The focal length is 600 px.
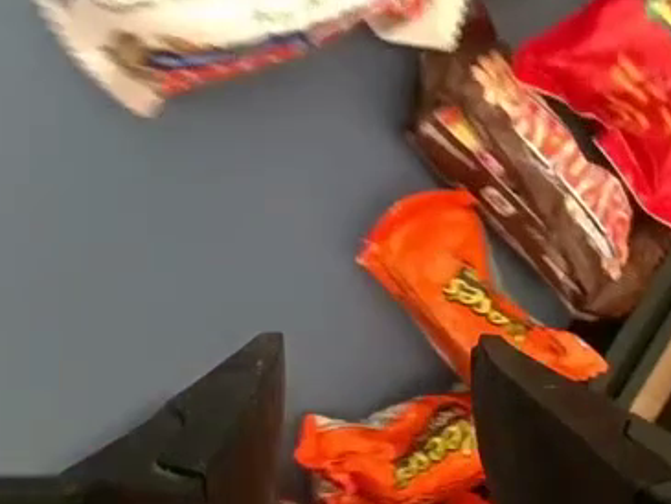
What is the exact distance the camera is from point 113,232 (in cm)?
14.8

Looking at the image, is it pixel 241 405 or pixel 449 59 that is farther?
pixel 449 59

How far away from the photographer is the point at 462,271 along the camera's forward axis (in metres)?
0.161

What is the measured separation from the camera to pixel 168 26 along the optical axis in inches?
4.77

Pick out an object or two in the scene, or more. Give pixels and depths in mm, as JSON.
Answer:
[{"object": "dark brown bar", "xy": [526, 186], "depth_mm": 157}]

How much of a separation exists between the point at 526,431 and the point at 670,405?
13.6 cm

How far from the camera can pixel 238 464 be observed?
0.069 m

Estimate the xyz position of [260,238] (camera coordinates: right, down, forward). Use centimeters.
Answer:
(-2.0, -0.4, 15.9)

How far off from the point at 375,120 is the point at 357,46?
2.0 centimetres

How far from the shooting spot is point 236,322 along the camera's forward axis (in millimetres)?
161

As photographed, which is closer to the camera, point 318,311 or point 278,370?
point 278,370

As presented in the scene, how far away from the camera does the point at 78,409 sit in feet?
0.499

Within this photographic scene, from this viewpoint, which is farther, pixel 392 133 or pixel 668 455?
pixel 392 133

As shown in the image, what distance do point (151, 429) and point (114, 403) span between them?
9.6 centimetres

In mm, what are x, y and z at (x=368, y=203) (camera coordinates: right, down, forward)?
(9, -14, 166)

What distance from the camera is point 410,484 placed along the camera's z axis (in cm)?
15.9

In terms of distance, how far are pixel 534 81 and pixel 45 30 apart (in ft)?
0.395

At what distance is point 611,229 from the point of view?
16.5cm
